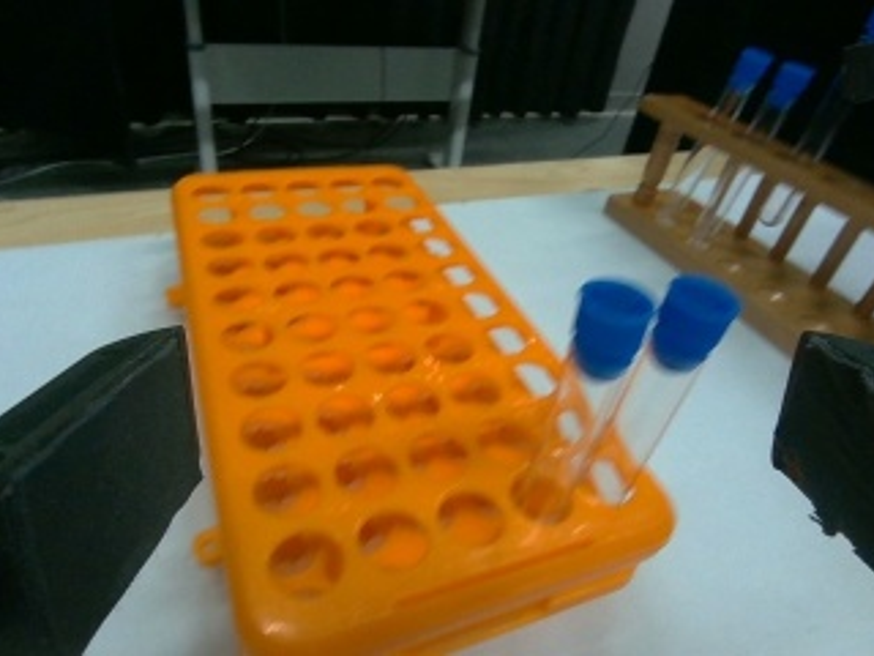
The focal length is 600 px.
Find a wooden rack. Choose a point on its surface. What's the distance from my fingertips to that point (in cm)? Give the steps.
Where the fingertips would meet: pixel (479, 368), depth: about 11.4 cm
Wooden rack: pixel (793, 304), depth: about 33.7 cm
Ahead = object depth - fingertip depth = 33.7 - 11.4 = 22.3 cm
Right of the fingertips: about 19.9 cm
Down from the fingertips: about -2.2 cm
Distance = sqrt(ahead^2 + right^2 + down^2) = sqrt(22.3^2 + 19.9^2 + (-2.2)^2) = 30.0 cm
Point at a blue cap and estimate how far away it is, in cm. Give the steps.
Position in the image: (700, 307)
Opposite edges: (659, 363), (716, 282)
Size in pixels = sqrt((716 - 659)^2 + (363 - 282)^2) = 99 px
Actual size: about 2.3 cm
Distance = focal length * actual size / size in pixels = 600 * 2.3 / 99 = 13.9 cm
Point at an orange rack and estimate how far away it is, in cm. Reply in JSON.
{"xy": [375, 362], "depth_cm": 21.1}
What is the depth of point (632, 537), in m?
0.16
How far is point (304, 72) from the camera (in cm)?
160.4
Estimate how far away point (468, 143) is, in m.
2.24
